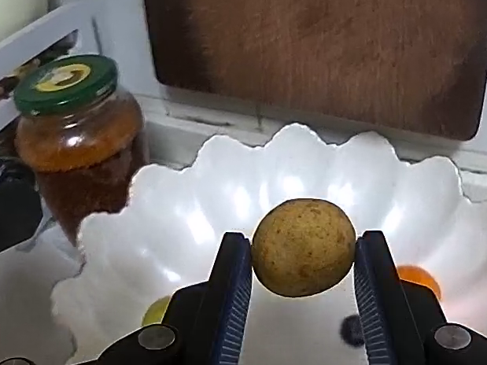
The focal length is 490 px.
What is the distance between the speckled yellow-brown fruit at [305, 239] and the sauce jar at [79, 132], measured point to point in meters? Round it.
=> Approx. 0.25 m
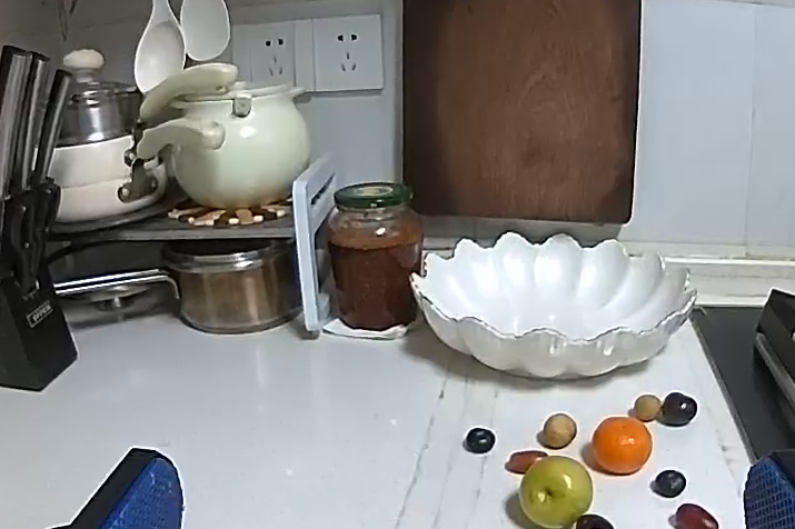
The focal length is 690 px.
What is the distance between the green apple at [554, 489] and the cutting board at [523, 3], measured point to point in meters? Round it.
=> Approx. 0.53 m
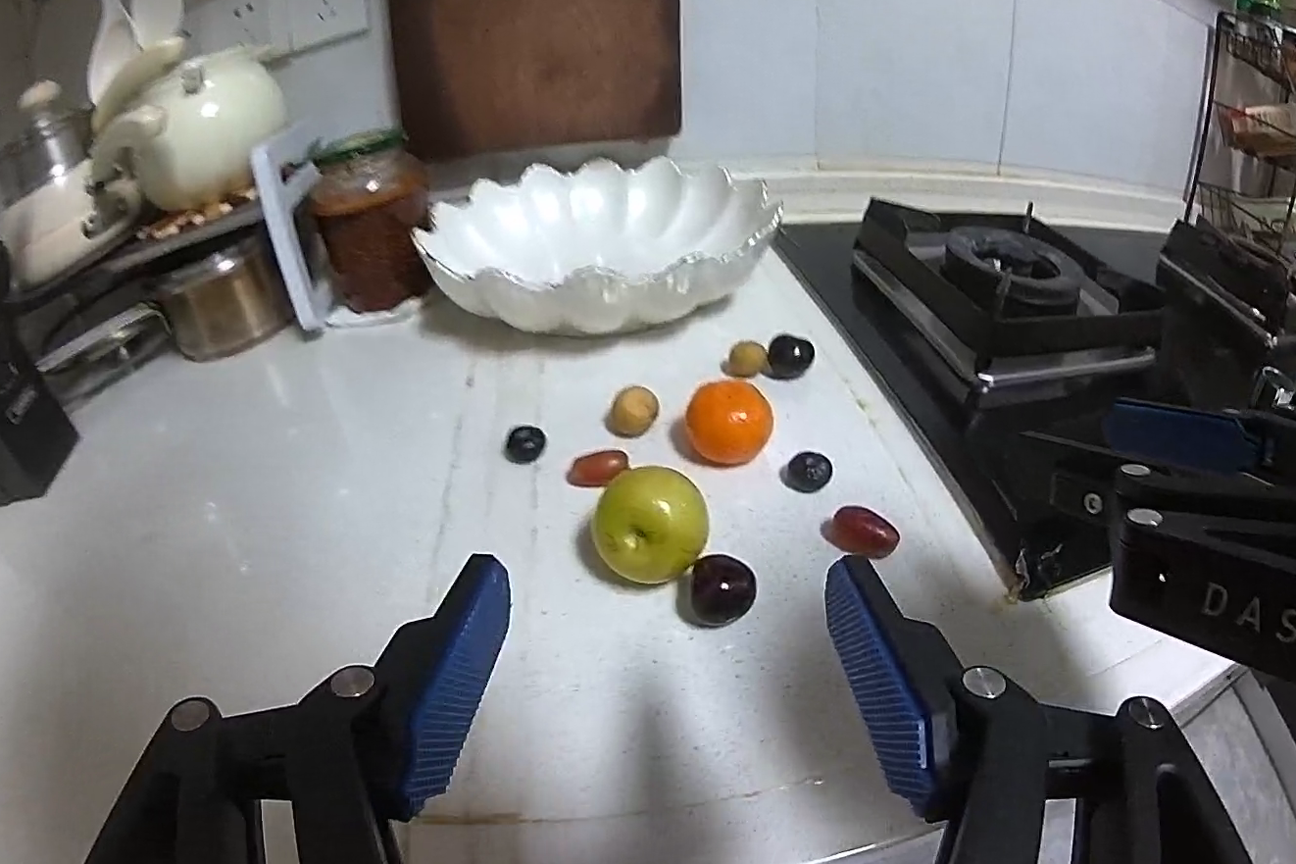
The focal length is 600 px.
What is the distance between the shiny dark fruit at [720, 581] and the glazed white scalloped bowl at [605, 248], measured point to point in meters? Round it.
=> Approx. 0.38 m
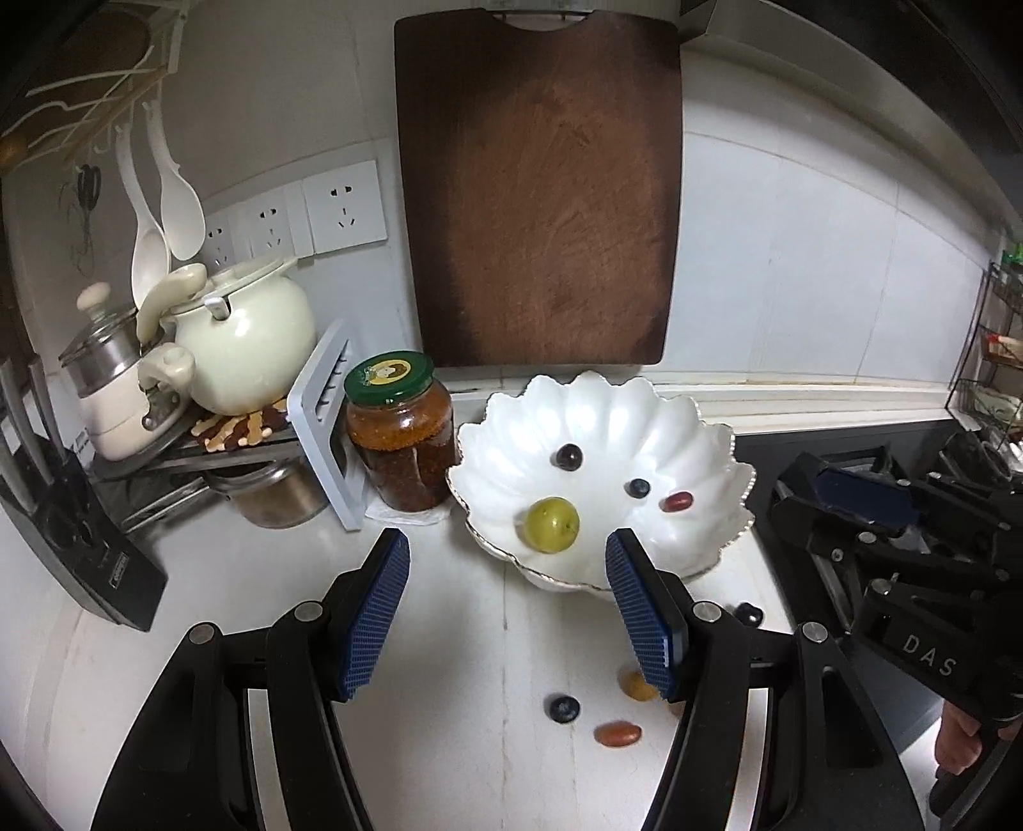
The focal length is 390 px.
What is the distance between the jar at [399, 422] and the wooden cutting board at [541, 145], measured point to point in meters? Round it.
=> Approx. 0.28 m
